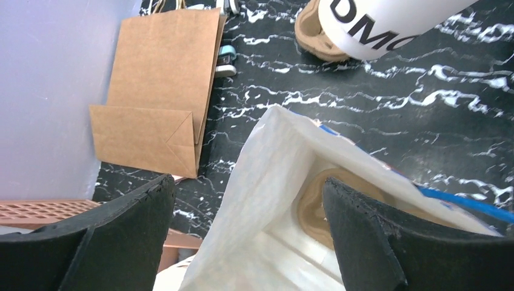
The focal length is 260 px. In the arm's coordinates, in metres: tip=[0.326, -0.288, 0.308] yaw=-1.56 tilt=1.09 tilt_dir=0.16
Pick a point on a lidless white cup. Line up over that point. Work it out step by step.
Lidless white cup: pixel (370, 26)
Spot straight below the gripper: (300, 191)
Offset right in the picture ~ 0.071 m
Offset up in the picture ~ 0.084 m
Picture right, in the arm's axes = (cos(yaw), sin(yaw)) = (cos(-1.56), sin(-1.56)) = (0.011, -1.000)
Picture up, in the arm's axes = (-sin(yaw), cos(yaw)) = (1.000, 0.011)
Move = offset right * picture right + offset up * picture up = 0.071 * (0.011, -1.000) + 0.084 * (1.000, 0.011) = (0.085, -0.070) m
Goal = tip + move = (0.326, -0.288) + (0.085, -0.070) = (0.411, -0.358) m
Distance to move = sqrt(0.085**2 + (-0.070)**2) = 0.110 m
Lined up to begin with (within 0.02 m)? 0.110 >= 0.02, so no
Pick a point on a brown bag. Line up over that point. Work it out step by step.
Brown bag: pixel (148, 123)
Spot straight below the gripper: (300, 191)
Offset right in the picture ~ -0.257 m
Offset up in the picture ~ 0.119 m
Picture right, in the arm's axes = (cos(yaw), sin(yaw)) = (cos(-1.56), sin(-1.56)) = (0.011, -1.000)
Picture up, in the arm's axes = (-sin(yaw), cos(yaw)) = (1.000, 0.011)
Move = offset right * picture right + offset up * picture up = -0.257 * (0.011, -1.000) + 0.119 * (1.000, 0.011) = (0.116, 0.258) m
Goal = tip + move = (0.326, -0.288) + (0.116, 0.258) = (0.442, -0.030) m
Distance to move = sqrt(0.116**2 + 0.258**2) = 0.283 m
Lined up to begin with (within 0.02 m)? 0.283 >= 0.02, so no
